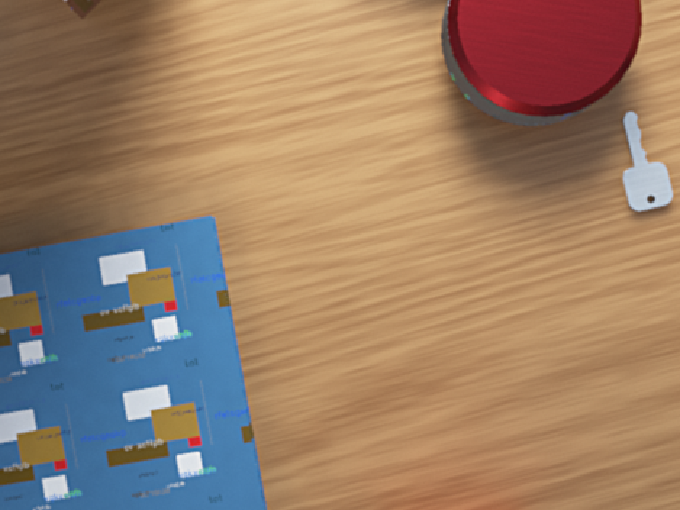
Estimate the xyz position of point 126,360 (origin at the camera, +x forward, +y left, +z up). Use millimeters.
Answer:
(470, 98, -49)

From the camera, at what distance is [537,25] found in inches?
17.86

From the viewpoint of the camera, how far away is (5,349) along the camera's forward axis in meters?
0.470

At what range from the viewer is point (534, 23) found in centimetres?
45.4

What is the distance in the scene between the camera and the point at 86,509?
18.40 inches

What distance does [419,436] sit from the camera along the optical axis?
1.583 ft

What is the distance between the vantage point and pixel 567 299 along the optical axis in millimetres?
485

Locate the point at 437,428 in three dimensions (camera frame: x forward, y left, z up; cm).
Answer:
(48.3, -4.5, -8.1)

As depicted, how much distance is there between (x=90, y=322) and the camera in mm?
470

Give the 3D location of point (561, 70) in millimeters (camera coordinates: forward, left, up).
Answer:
(453, -96, 80)

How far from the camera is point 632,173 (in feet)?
1.586

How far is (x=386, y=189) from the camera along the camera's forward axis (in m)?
0.486
